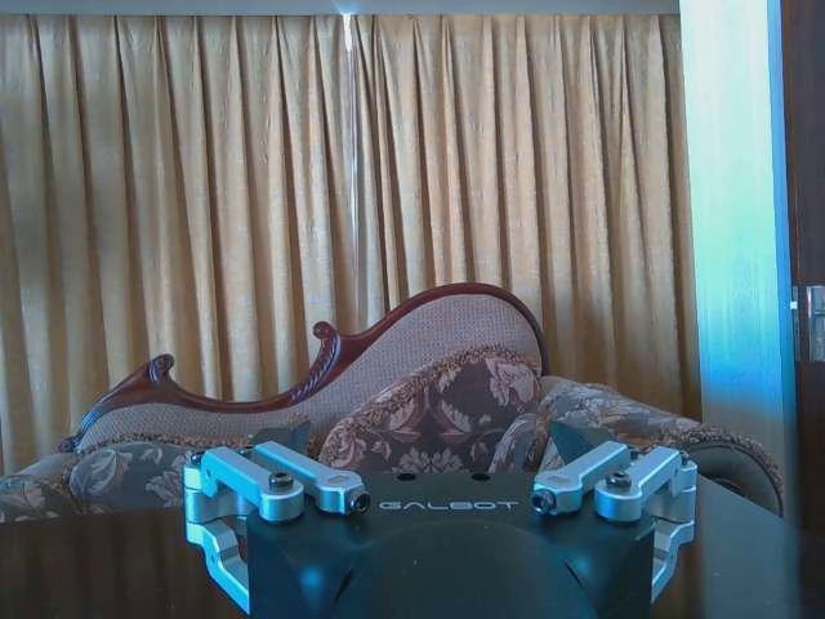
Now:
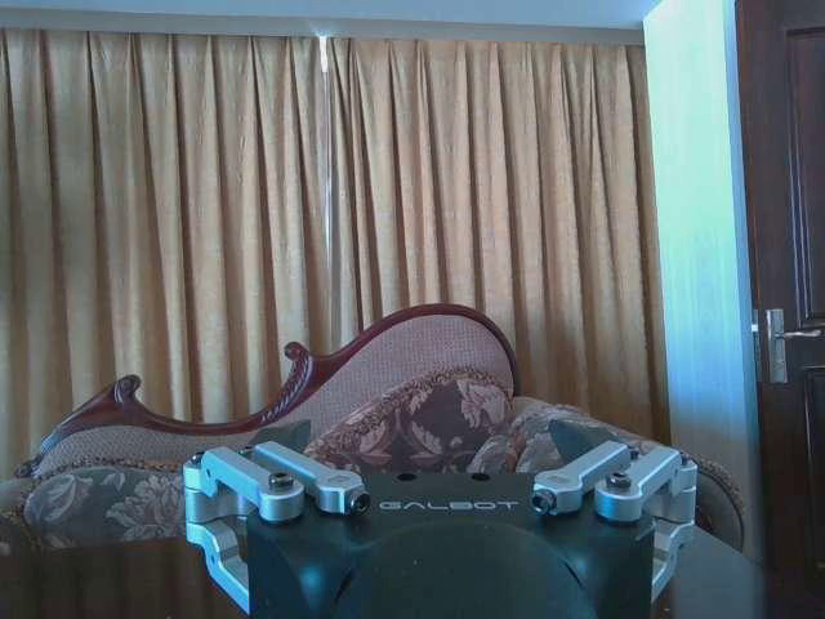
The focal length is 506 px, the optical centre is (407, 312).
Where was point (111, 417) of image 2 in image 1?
[146, 395]
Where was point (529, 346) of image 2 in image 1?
[556, 325]
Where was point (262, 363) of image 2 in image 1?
[290, 342]
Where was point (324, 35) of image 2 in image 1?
[348, 13]
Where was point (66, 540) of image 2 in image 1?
[108, 510]
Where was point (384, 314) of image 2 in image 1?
[411, 293]
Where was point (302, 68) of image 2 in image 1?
[326, 48]
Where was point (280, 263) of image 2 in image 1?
[307, 244]
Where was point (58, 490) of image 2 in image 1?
[100, 464]
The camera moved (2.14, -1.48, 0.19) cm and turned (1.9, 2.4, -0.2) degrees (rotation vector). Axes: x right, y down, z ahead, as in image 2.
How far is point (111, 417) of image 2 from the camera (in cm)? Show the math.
Match in image 1: (146, 395)
Lens distortion: small
With the camera's turn undone = (146, 395) rotated by (-1.9, -2.4, 0.2) degrees = (117, 413)
Parallax in x = 117 − 111 = 6 px, too small to triangulate
Depth by eye ≈ 167.2 cm
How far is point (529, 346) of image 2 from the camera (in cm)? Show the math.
Match in image 1: (556, 325)
Lens distortion: small
With the camera's turn undone = (556, 325) rotated by (-1.9, -2.4, 0.2) degrees = (533, 342)
Parallax in x = 533 − 529 = 4 px, too small to triangulate
Depth by eye ≈ 249.1 cm
